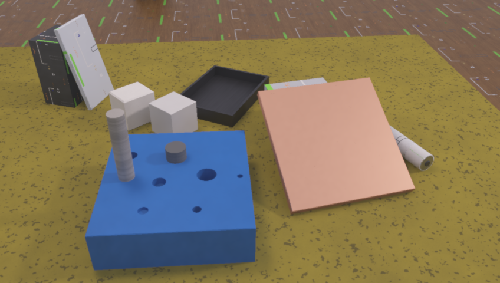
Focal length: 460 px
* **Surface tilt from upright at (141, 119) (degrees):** 0 deg
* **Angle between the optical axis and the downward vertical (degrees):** 56 deg
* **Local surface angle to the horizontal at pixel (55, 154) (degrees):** 0 deg
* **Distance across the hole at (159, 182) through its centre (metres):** 0.012 m
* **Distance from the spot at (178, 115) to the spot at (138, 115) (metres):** 0.056 m
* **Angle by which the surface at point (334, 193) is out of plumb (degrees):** 61 deg
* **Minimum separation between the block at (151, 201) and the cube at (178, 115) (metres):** 0.035 m
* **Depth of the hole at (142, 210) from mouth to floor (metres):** 0.003 m
